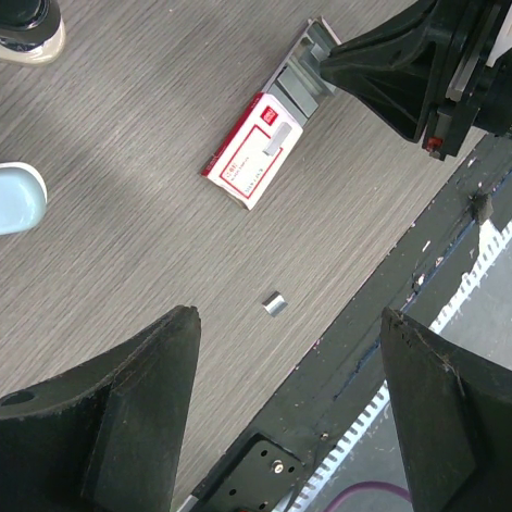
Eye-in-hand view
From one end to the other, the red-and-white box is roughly 7 cm.
